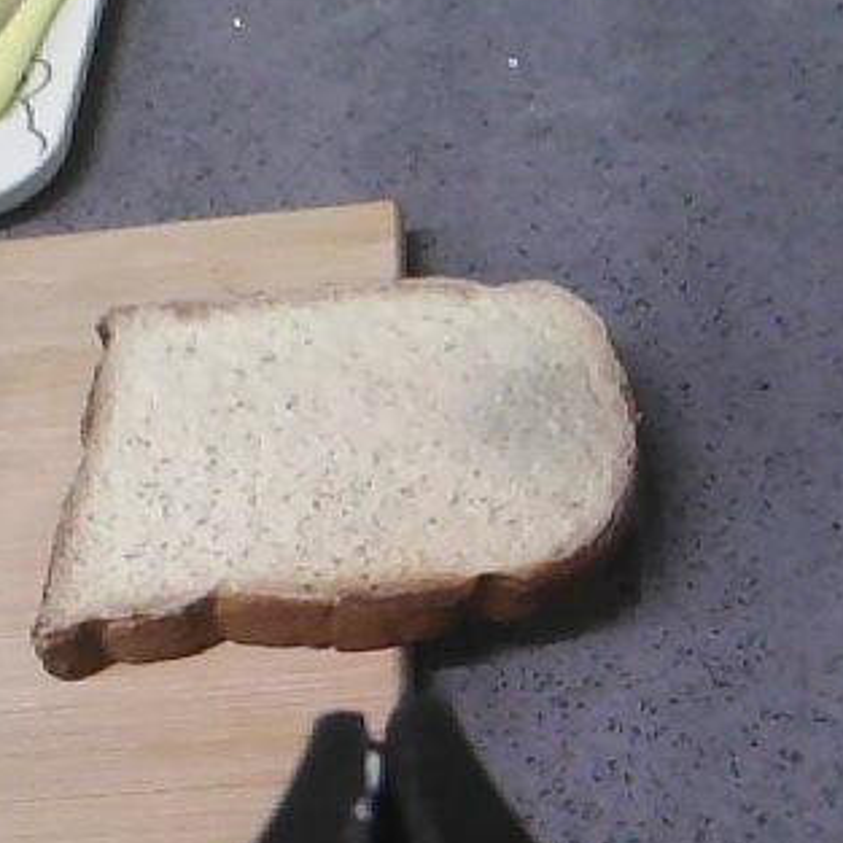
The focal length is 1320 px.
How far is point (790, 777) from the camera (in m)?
0.283
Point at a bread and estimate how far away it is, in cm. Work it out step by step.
Position in the image: (370, 467)
Edges: (68, 495), (634, 441)
Size in the image = √((634 - 68)² + (495 - 441)²) = 569 px
Real size ≈ 13.6 cm
Depth = focal length · real size / size in the image = 1320 · 13.6 / 569 = 31.6 cm
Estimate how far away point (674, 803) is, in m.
0.282
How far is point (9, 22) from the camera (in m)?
0.538
